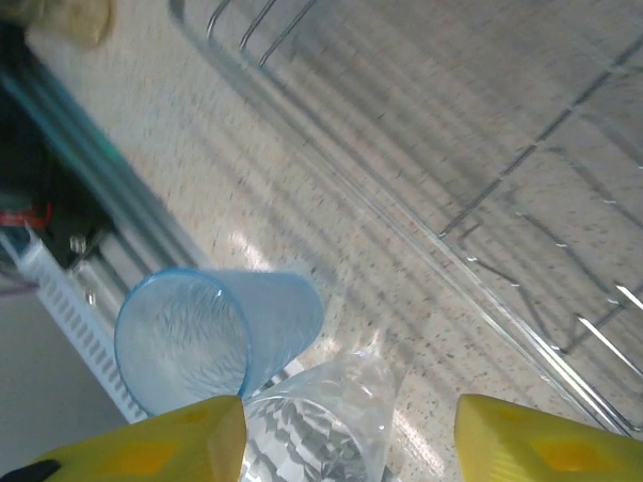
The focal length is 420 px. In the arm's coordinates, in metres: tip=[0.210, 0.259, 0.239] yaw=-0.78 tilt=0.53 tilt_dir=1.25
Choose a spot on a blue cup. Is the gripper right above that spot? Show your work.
Blue cup: at (208, 331)
Where the gripper would land: (425, 308)
Offset right in the image ≈ -0.144 m
Offset up in the image ≈ -0.012 m
Image right, in the arm's axes = (cos(yaw), sin(yaw)) = (cos(-0.78), sin(-0.78)) = (0.711, -0.703)
Image up, in the arm's axes = (-sin(yaw), cos(yaw)) = (0.703, 0.711)
Move = offset right · image right + offset up · image up = -0.144 · (0.711, -0.703) + (-0.012) · (0.703, 0.711) = (-0.111, 0.093) m
New position = tip + move = (0.210, 0.259) + (-0.111, 0.093) = (0.099, 0.352) m
Length of the move = √((-0.111)² + 0.093²) = 0.145 m
Lined up (within 0.02 m)? 0.145 ≥ 0.02, so no
